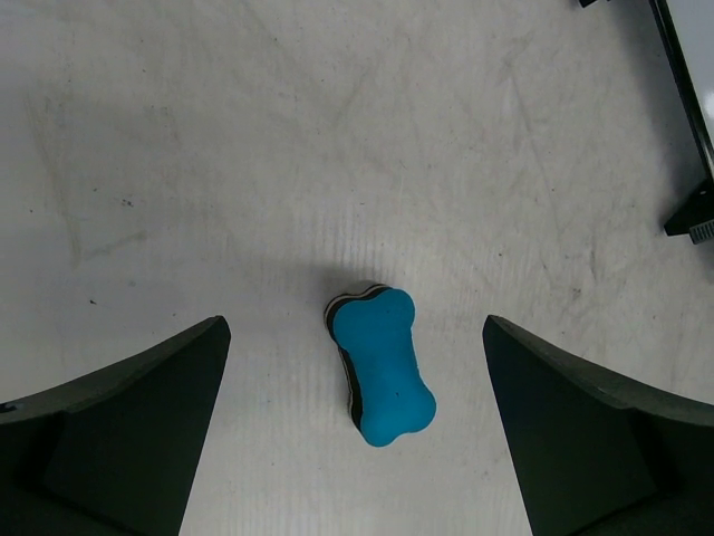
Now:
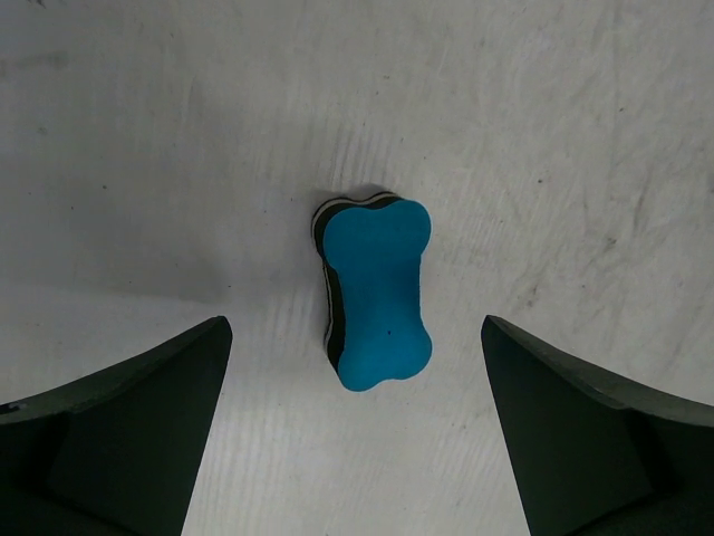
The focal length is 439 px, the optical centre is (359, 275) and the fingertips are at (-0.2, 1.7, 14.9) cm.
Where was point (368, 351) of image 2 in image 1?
[383, 411]
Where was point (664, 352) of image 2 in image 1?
[660, 379]
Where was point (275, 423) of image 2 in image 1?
[318, 486]
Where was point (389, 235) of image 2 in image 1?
[383, 317]
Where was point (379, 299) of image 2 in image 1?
[384, 368]
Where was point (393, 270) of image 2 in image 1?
[391, 343]
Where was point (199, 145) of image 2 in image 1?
[236, 275]
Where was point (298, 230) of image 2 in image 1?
[315, 324]
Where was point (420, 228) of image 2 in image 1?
[405, 308]
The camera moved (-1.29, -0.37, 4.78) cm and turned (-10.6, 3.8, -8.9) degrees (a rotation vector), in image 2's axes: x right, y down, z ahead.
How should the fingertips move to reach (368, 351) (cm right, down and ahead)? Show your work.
Match in image 1: (383, 411)
Lens distortion: small
Without the rotation = (383, 411) rotated by (10.6, -3.8, 8.9) degrees = (339, 326)
Shift in x = 339 − 368 = -29 px
Pixels from centre = 339 − 359 = -20 px
Depth = (focal length × move right − pixels from centre × move ahead) ÷ shift = (439 × (-1.29) − (-20) × 4.78) ÷ (-29) = (-566.31 − (-95.6)) ÷ (-29) = -470.71 ÷ (-29) = 16.2 cm
Right of the camera = (x − centre x) × depth ÷ focal length = (368 − 359) × 16.2 ÷ 439 = 0.3 cm
Down from the camera = (y − centre y) × depth ÷ focal length = (351 − 275) × 16.2 ÷ 439 = 2.8 cm
Offset = (right, down, depth) − fingertips = (0.3, 2.8, 16.2) − (-0.2, 1.7, 14.9) = (0.5, 1.1, 1.3) cm
Is that point where the fingertips would close? maybe
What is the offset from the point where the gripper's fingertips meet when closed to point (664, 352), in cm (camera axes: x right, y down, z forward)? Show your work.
Match in image 1: (660, 379)
Lens distortion: small
Without the rotation = (660, 379) rotated by (10.6, -3.8, 8.9) degrees = (598, 333)
Shift in x = 598 − 664 = -66 px
Pixels from centre = 598 − 359 = 239 px
Depth = (focal length × move right − pixels from centre × move ahead) ÷ shift = (439 × (-1.29) − 239 × 4.78) ÷ (-66) = (-566.31 − 1142.42) ÷ (-66) = -1708.73 ÷ (-66) = 25.9 cm
Right of the camera ≈ 18.2 cm
Down from the camera ≈ 4.6 cm
Offset = (right, down, depth) − fingertips = (18.2, 4.6, 25.9) − (-0.2, 1.7, 14.9) = (18.4, 2.9, 11.0) cm
Is that point where the fingertips would close? no
